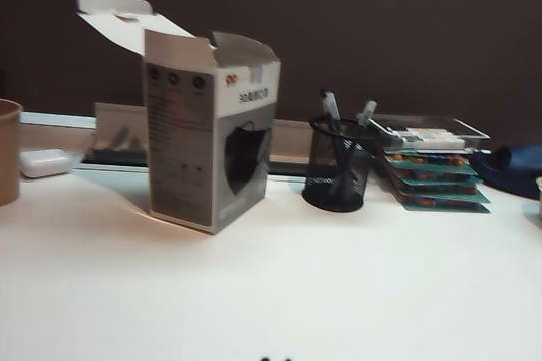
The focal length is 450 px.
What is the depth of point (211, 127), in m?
0.429
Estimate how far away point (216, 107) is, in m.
0.422
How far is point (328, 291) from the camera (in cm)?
41.6
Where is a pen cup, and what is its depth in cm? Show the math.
Pixel: (338, 159)
Endpoints: (333, 209), (343, 120)
Apparent span = √((343 - 333)² + (209 - 120)²) = 90 px
Physical span ≈ 12.0 cm
Depth = focal length · physical span / apparent span = 450 · 12.0 / 90 = 60.0 cm
